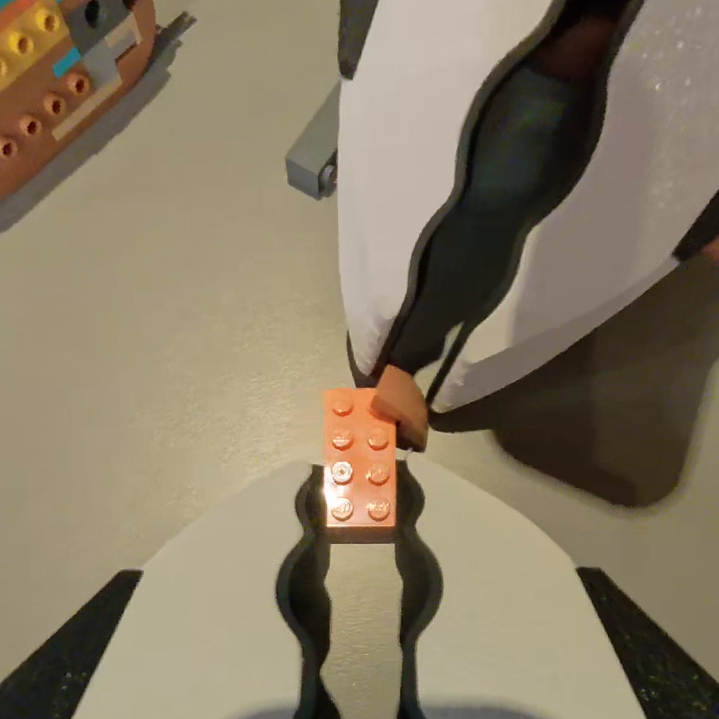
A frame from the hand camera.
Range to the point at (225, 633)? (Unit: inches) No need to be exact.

Around 3 inches

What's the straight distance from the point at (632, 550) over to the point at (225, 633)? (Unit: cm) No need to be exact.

Around 10 centimeters

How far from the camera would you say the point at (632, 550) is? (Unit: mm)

Around 138 millimeters

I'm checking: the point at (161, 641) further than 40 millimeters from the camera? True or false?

True

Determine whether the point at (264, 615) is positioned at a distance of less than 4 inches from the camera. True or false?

True

